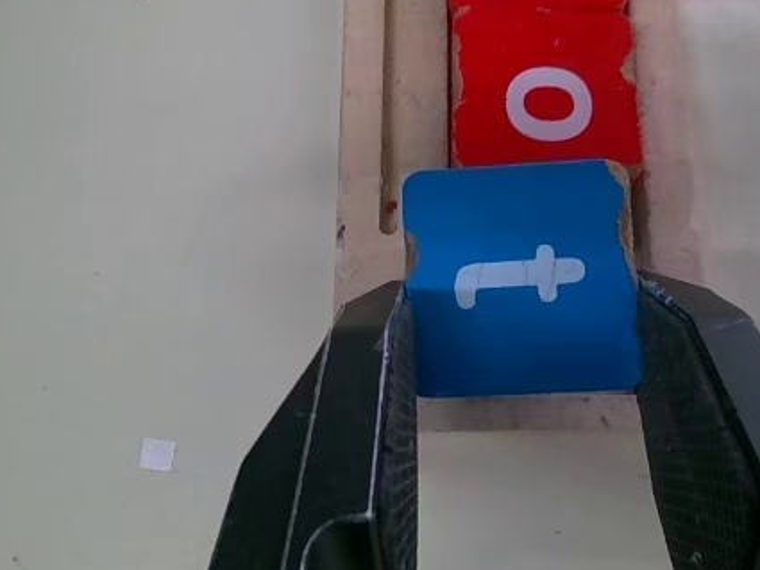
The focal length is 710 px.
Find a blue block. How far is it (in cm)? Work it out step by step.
Location: (523, 277)
Edges: (407, 287), (634, 272)
Size in pixels = sqrt((634 - 407)^2 + (287 - 272)^2) = 227 px
Actual size: about 3.0 cm
Distance from the camera = focal length * actual size / size in pixels = 710 * 3.0 / 227 = 9.4 cm
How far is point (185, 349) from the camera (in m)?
0.119
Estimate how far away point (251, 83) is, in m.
0.128
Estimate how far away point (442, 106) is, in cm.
12.4
